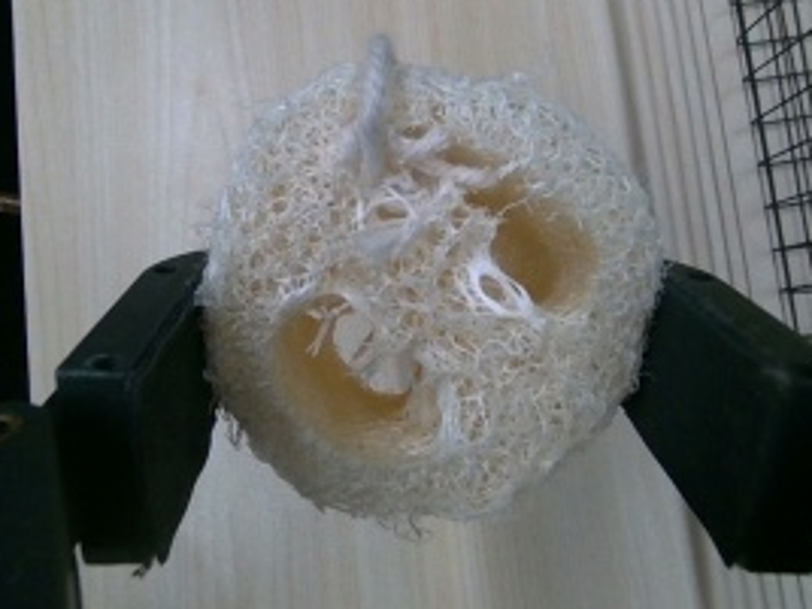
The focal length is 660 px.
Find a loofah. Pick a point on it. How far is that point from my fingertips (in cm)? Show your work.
Where the fingertips would meet: at (408, 283), depth: about 11.2 cm
Loofah: at (431, 283), depth: about 7.1 cm
Ahead = object depth - fingertip depth = 7.1 - 11.2 = -4.1 cm
Right of the fingertips: about -0.1 cm
Down from the fingertips: about -0.2 cm
Distance = sqrt(ahead^2 + right^2 + down^2) = sqrt((-4.1)^2 + (-0.1)^2 + (-0.2)^2) = 4.1 cm
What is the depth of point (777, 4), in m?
0.206
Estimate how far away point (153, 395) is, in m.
0.069
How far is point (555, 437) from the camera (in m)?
0.073
